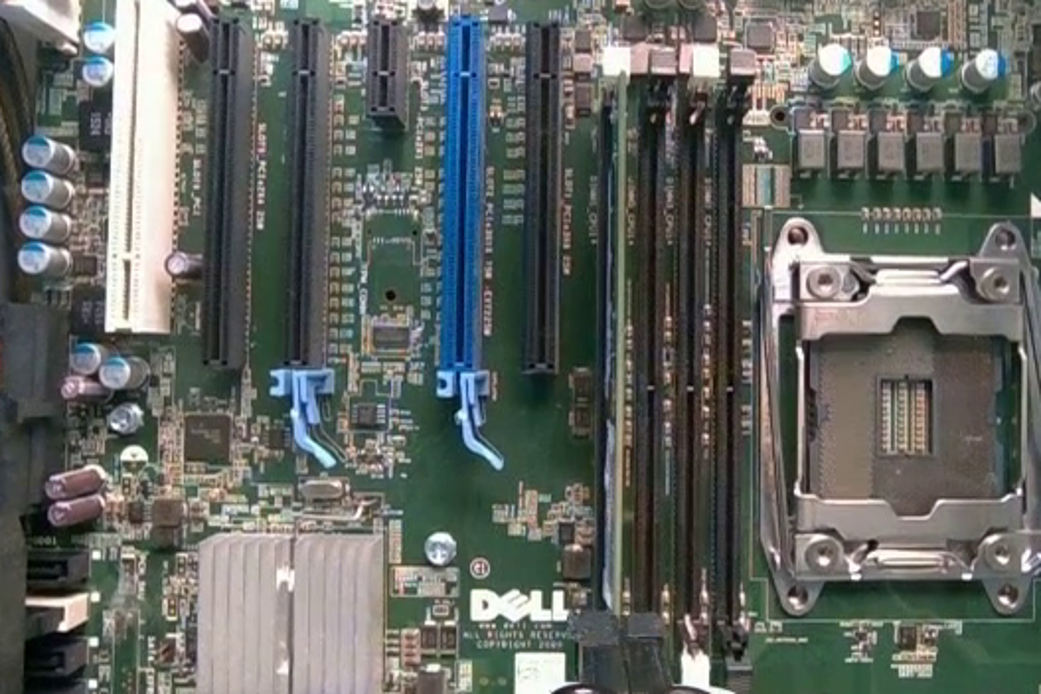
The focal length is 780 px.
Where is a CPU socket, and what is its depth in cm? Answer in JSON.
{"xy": [895, 378], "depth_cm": 20.4}
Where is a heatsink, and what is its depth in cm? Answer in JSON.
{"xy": [291, 609], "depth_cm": 19.5}
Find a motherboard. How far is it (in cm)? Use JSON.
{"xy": [536, 263], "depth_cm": 20.1}
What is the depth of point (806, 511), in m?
0.200
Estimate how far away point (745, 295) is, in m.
0.207
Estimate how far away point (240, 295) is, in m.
0.200
